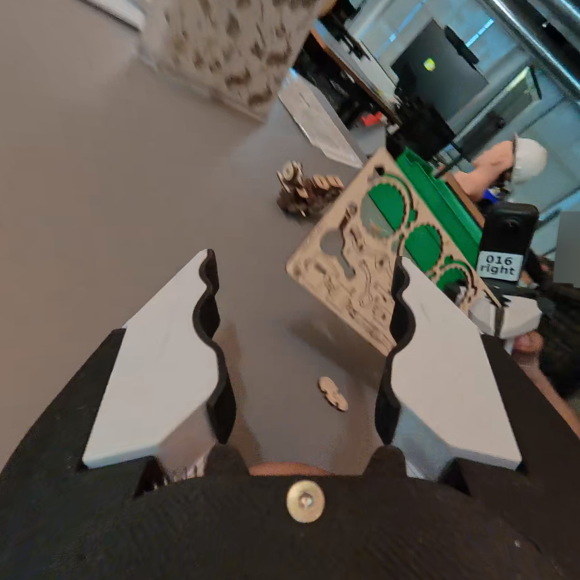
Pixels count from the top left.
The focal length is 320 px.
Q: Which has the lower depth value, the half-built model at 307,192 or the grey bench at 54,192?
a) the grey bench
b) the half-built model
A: a
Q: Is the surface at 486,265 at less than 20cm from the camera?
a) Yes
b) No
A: b
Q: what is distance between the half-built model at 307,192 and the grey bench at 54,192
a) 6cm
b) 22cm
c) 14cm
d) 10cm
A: b
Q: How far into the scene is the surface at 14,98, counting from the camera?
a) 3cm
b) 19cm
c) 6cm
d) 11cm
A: b
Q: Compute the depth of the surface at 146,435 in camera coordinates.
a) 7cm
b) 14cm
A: a
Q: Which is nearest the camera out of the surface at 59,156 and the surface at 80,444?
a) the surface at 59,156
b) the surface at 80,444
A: b
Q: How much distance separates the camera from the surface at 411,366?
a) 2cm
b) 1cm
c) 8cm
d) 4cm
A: c
